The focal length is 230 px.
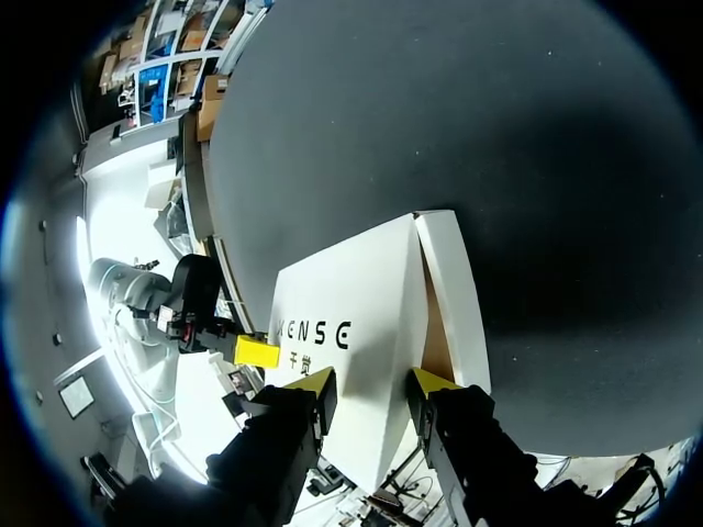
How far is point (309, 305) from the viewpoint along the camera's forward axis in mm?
176

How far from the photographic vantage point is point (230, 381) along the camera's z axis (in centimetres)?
260.4

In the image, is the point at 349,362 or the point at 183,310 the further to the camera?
the point at 183,310

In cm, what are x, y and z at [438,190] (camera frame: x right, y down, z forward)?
(4.5, -5.7, 13.4)

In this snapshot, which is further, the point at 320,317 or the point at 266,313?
the point at 266,313

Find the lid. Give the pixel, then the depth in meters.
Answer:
(352, 318), 0.133 meters

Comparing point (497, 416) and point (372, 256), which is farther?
point (497, 416)

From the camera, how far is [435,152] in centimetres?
12.5

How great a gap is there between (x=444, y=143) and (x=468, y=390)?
134mm

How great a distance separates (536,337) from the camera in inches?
4.53

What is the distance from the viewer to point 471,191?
0.390 feet

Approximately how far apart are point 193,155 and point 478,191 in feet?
7.31

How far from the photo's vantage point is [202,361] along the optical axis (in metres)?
2.39

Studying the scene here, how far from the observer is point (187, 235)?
84.40 inches

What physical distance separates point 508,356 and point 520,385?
0.096 feet

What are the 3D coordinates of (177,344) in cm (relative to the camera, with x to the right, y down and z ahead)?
(-22.7, 7.5, 19.7)

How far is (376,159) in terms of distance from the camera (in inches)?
6.18

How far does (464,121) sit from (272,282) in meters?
0.38
